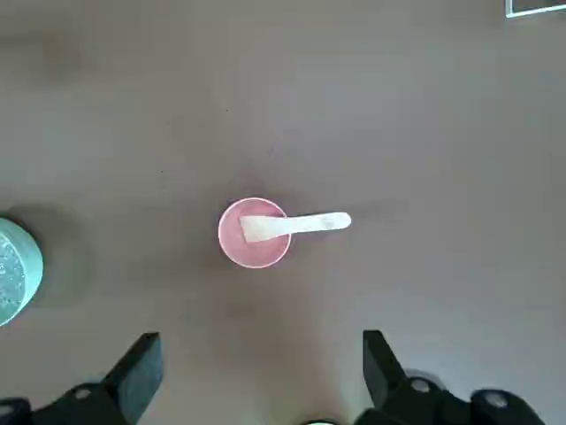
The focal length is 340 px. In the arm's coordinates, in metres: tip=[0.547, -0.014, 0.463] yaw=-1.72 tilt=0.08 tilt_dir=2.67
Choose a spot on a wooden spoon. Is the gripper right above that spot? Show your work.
Wooden spoon: at (318, 222)
Where the gripper would land: (286, 195)
Gap right in the image ~ 0.051 m
Gap up in the image ~ -0.030 m
Image right, in the arm's axes = (cos(yaw), sin(yaw)) = (cos(-1.72), sin(-1.72)) = (-0.149, -0.989)
Image up, in the arm's axes = (-sin(yaw), cos(yaw)) = (0.989, -0.149)
Move = gap right * image right + gap up * image up = 0.051 * (-0.149, -0.989) + (-0.030) * (0.989, -0.149) = (-0.037, -0.046) m
Goal = tip + move = (0.547, -0.014) + (-0.037, -0.046) = (0.510, -0.060) m
Length of the move = sqrt((-0.037)**2 + (-0.046)**2) = 0.059 m
Lined up (within 0.02 m)? 0.059 >= 0.02, so no
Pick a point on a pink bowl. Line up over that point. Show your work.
Pink bowl: at (233, 247)
Where the gripper would land: (286, 195)
Gap right in the image ~ -0.092 m
Gap up in the image ~ -0.084 m
Image right, in the arm's axes = (cos(yaw), sin(yaw)) = (cos(-1.72), sin(-1.72)) = (-0.149, -0.989)
Image up, in the arm's axes = (-sin(yaw), cos(yaw)) = (0.989, -0.149)
Move = gap right * image right + gap up * image up = -0.092 * (-0.149, -0.989) + (-0.084) * (0.989, -0.149) = (-0.069, 0.104) m
Goal = tip + move = (0.547, -0.014) + (-0.069, 0.104) = (0.478, 0.090) m
Length of the move = sqrt((-0.069)**2 + 0.104**2) = 0.125 m
Lined up already (within 0.02 m)? 0.125 >= 0.02, so no
